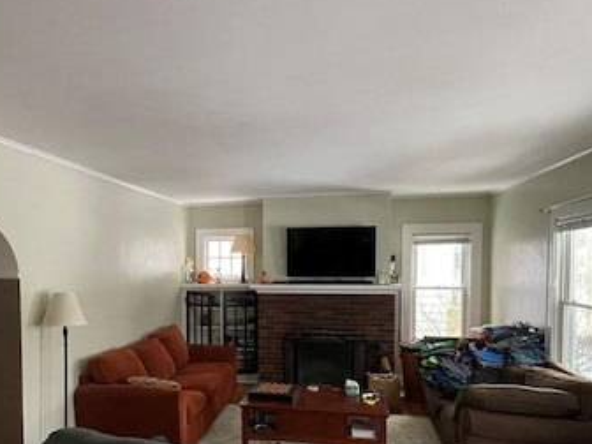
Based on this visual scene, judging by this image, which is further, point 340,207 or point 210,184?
point 340,207

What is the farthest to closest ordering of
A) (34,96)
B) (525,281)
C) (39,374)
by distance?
1. (525,281)
2. (39,374)
3. (34,96)

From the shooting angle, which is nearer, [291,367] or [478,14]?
[478,14]

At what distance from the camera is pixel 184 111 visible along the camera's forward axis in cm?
270

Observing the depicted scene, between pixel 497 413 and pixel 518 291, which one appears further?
pixel 518 291

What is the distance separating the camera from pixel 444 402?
4.07 m

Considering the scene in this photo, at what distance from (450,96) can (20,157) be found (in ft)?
8.94

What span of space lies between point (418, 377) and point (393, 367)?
522 mm

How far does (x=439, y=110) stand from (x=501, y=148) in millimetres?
1265

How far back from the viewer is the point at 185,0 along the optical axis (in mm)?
1594

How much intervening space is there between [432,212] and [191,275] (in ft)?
10.9

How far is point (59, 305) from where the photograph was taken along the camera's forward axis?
10.4ft

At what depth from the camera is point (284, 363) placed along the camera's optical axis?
5914 mm

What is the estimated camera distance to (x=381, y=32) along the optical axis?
191cm

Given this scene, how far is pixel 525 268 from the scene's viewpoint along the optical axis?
5190 millimetres

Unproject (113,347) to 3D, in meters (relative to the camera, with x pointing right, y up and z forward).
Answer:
(-1.75, -1.21, 4.29)

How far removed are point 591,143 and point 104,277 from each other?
400 centimetres

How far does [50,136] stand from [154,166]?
3.72 ft

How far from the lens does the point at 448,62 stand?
223cm

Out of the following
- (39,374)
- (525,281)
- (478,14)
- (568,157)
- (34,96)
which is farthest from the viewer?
(525,281)

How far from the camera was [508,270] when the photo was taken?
5.76m

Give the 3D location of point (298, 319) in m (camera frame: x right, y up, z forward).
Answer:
(0.00, -1.25, 6.00)

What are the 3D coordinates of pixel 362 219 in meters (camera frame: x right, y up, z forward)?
(0.76, -0.01, 6.15)
